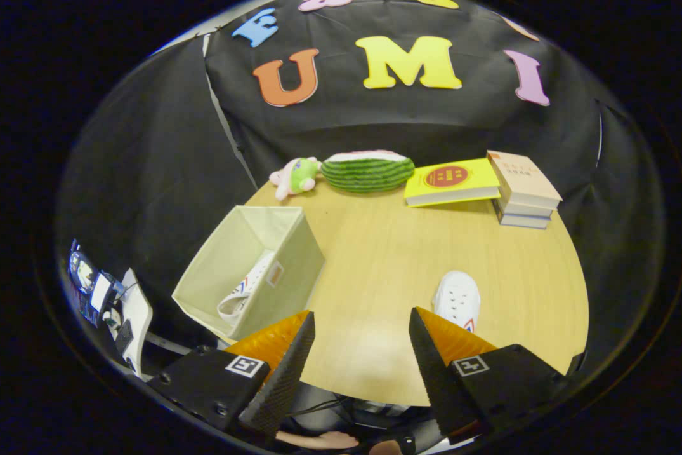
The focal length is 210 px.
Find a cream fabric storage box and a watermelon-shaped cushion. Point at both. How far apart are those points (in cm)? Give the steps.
Cream fabric storage box: at (296, 254), depth: about 37.2 cm
Watermelon-shaped cushion: at (367, 169), depth: about 56.2 cm
Difference across the image: about 28.6 cm
Depth difference = 56.2 - 37.2 = 19.0 cm
Straight-line distance = sqrt(difference across the image^2 + depth difference^2) = sqrt(28.6^2 + 19.0^2) = 34.3 cm
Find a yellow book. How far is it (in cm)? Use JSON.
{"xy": [453, 182], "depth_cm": 51.4}
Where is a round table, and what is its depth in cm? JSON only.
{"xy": [394, 254], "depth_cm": 46.8}
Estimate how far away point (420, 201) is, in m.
0.562
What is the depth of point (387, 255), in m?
0.470
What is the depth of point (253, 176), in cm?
102.8
